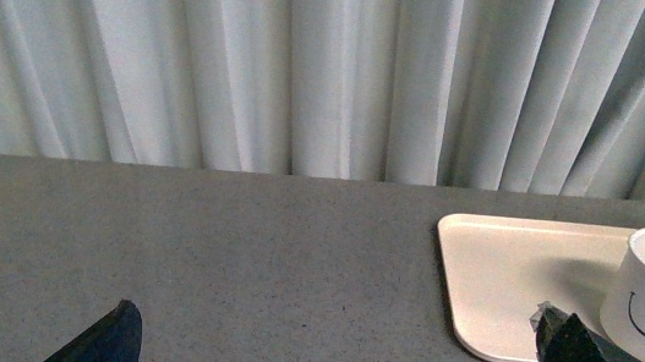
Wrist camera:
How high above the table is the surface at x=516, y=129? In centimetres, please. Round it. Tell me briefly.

Its height is 10cm.

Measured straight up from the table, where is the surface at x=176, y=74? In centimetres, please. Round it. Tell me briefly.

It's 13cm up.

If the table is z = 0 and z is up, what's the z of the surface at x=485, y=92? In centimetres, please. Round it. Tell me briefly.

It's 14cm up.

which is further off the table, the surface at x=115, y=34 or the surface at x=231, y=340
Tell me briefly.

It's the surface at x=115, y=34.

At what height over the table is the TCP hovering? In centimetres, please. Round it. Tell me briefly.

I'd estimate 23cm.

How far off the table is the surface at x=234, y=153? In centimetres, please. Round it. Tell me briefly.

Its height is 3cm.

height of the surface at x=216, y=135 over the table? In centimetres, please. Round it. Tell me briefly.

It's 6cm up.

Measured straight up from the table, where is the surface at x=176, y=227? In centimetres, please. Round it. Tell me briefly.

Its height is 0cm.

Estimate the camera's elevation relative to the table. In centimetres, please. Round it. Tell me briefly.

The camera is at 30cm.

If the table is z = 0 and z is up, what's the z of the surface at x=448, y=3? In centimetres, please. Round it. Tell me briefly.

Its height is 24cm.

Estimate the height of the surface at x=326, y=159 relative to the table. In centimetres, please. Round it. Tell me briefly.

It's 3cm up.

